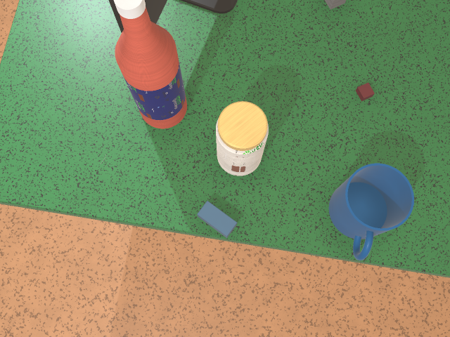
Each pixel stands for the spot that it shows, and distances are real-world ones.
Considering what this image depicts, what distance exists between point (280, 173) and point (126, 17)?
355mm

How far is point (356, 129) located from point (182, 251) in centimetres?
82.8

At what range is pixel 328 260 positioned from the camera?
4.808 ft

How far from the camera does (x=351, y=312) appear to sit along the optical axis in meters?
1.429

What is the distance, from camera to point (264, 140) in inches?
25.26

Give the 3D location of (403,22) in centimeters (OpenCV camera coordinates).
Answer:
(29.9, -24.6, 82.8)

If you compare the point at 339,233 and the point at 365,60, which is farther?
the point at 365,60

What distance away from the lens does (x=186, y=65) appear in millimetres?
807

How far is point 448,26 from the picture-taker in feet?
2.710

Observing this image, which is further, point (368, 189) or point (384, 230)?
point (368, 189)

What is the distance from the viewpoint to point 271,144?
30.49 inches

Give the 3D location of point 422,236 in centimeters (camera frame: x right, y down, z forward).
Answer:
(29.7, 10.2, 74.0)

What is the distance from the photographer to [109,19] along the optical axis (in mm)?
828

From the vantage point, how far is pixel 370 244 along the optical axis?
25.44 inches

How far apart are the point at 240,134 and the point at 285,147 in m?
0.166

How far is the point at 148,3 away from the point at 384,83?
396mm

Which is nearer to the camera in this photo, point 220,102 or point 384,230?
point 384,230
